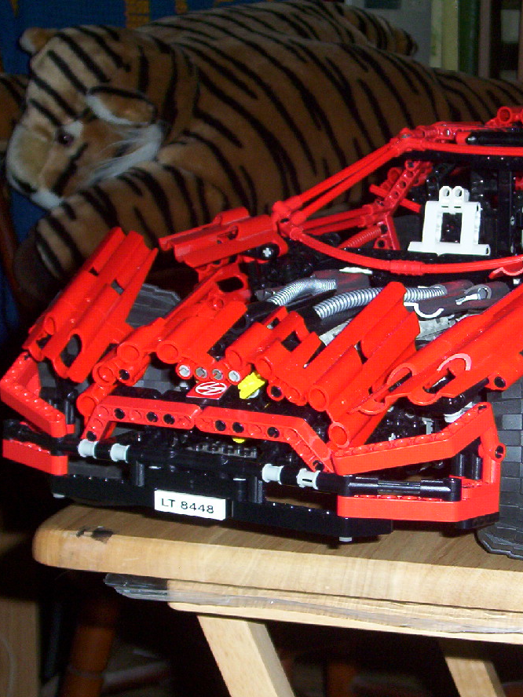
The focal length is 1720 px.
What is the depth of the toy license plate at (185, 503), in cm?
69.1
